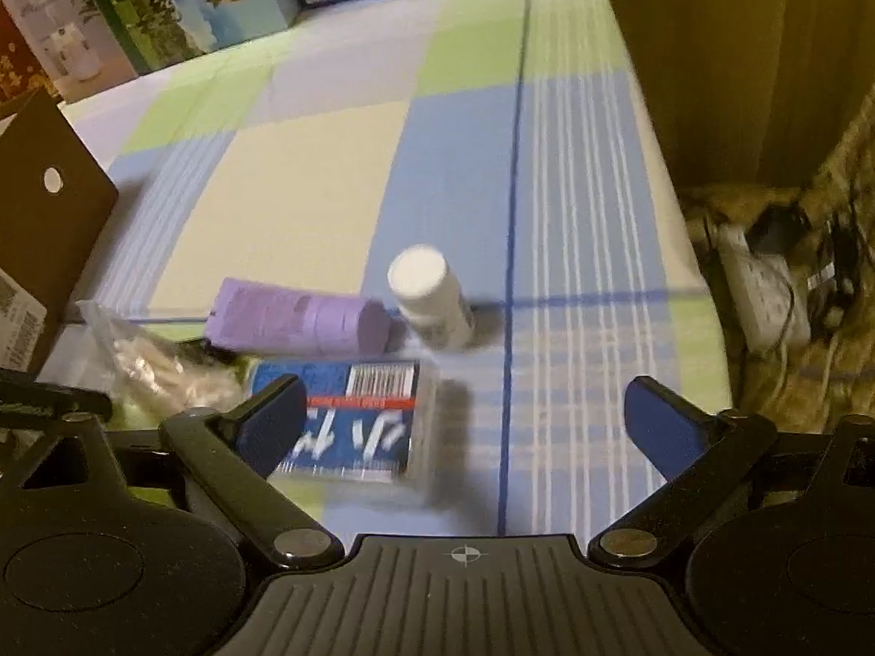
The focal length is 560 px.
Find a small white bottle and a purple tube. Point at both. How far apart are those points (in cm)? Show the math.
Small white bottle: at (422, 283), depth ≈ 21.6 cm
Purple tube: at (253, 317), depth ≈ 26.0 cm
Gap across the image ≈ 9.1 cm
Depth gap = 26.0 − 21.6 = 4.4 cm
Total distance = √(gap across the image² + depth gap²) = √(9.1² + 4.4²) = 10.1 cm
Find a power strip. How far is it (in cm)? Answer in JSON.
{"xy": [757, 280], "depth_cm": 53.2}
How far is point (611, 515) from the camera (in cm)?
18.4
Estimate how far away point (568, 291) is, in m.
0.252
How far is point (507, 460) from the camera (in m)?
0.208
